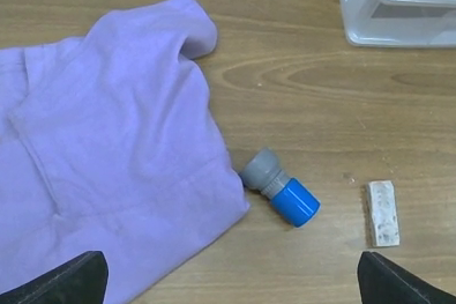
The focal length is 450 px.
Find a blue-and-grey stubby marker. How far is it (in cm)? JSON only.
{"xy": [263, 176], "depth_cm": 34.4}
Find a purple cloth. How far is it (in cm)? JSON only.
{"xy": [106, 160], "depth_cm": 32.6}
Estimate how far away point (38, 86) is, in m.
0.344
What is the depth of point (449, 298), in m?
0.101
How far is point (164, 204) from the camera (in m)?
0.321
